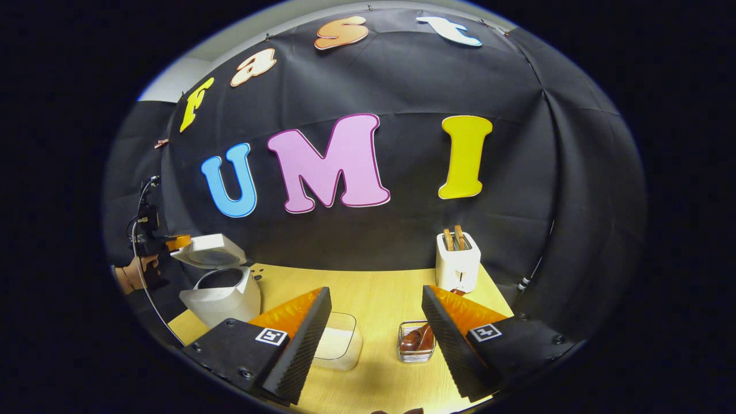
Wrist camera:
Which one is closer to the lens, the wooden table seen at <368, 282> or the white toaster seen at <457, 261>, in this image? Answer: The white toaster
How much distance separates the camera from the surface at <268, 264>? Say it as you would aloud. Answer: Thirty-one inches
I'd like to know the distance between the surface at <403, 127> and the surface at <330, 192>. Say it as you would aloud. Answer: Twelve inches
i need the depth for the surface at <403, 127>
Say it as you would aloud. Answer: Eighteen inches
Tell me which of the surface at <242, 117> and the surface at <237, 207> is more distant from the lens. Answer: The surface at <237, 207>
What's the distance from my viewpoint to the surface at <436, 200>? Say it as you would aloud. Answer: Twenty-two inches
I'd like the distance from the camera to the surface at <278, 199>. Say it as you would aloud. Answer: Twenty-three inches
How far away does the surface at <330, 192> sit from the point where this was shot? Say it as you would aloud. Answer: Twenty-two inches
